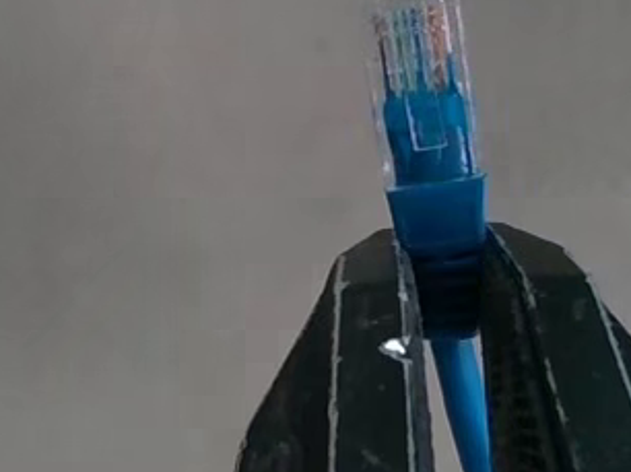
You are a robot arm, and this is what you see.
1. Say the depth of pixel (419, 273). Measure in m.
around 0.092 metres
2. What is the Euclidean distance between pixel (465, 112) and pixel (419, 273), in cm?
around 1.9 centimetres
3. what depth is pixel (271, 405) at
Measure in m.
around 0.069 metres
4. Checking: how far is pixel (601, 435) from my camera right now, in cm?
around 6.3 centimetres
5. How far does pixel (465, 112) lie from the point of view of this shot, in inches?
around 3.6 inches
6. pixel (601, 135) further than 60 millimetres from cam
yes
